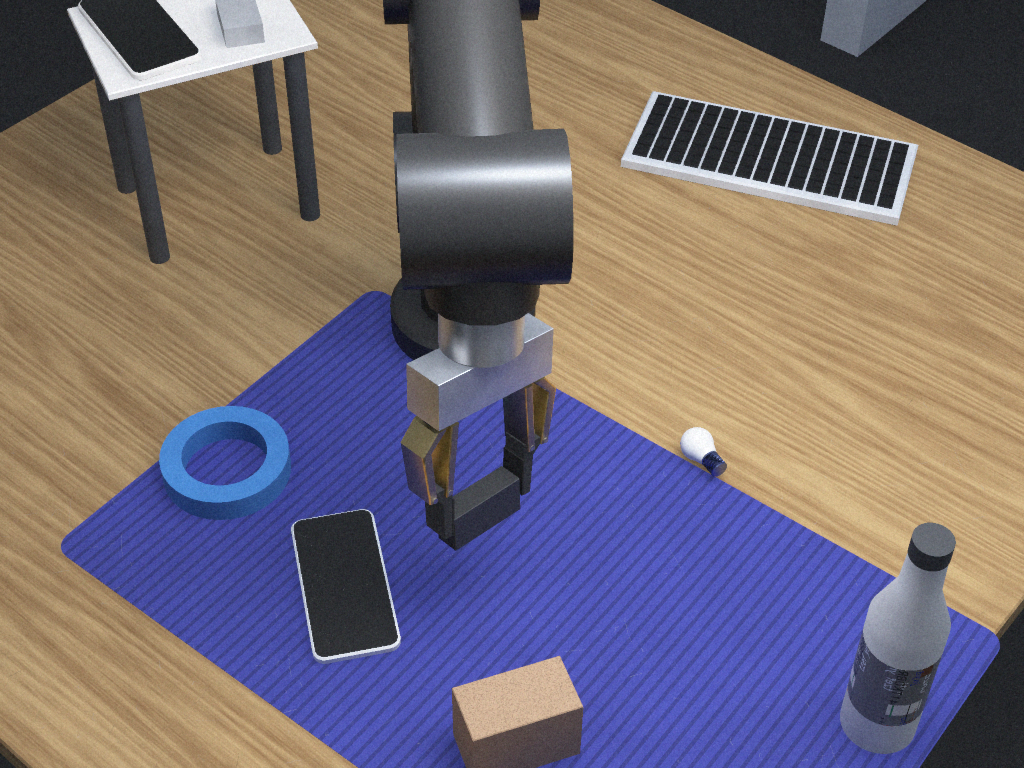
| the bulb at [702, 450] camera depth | 1.47 m |
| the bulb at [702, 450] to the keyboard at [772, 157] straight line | 0.44 m |
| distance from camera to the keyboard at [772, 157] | 1.78 m |
